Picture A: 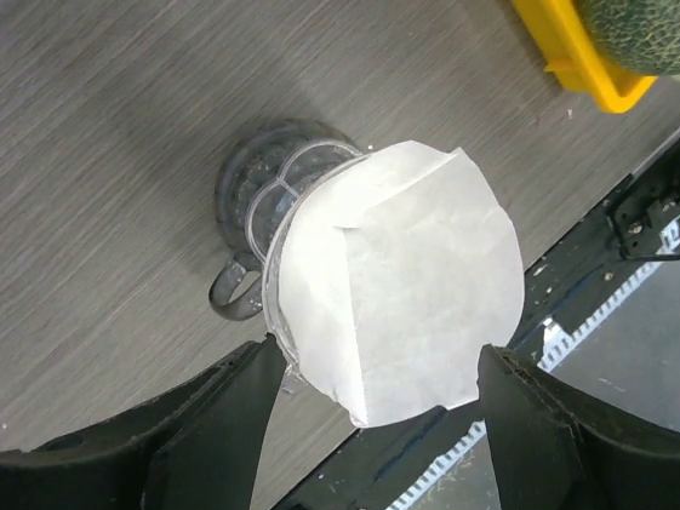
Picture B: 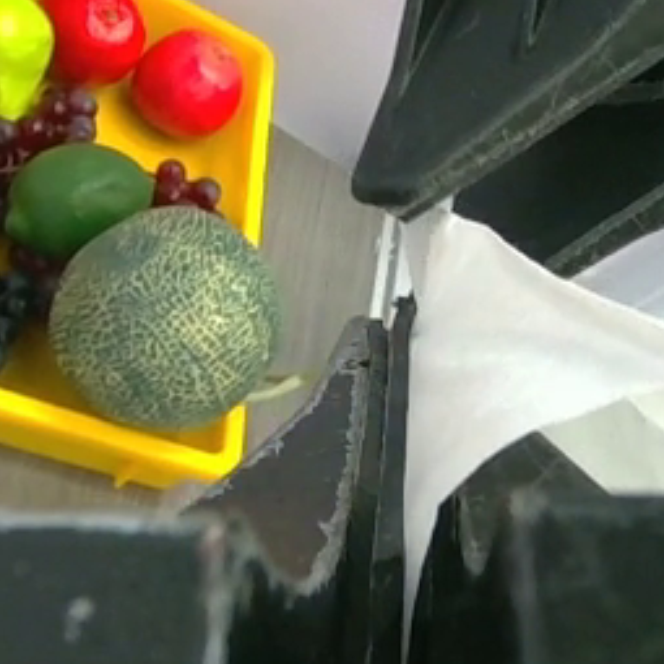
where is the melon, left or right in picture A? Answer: right
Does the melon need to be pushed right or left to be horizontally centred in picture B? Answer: right
